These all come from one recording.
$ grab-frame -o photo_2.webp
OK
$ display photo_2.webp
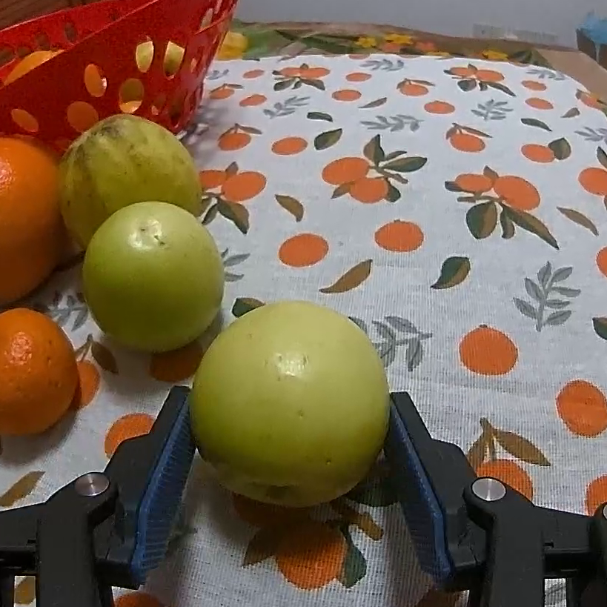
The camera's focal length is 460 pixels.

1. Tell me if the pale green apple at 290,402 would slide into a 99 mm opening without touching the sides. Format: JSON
{"value": true}
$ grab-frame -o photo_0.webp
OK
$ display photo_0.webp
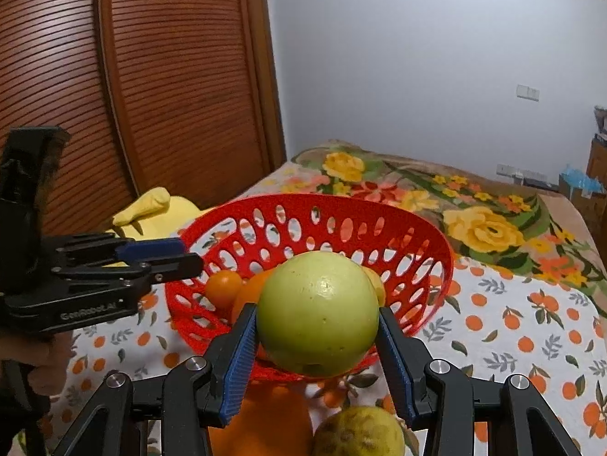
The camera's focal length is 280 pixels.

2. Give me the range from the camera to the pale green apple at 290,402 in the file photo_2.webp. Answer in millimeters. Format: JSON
{"value_mm": 97}
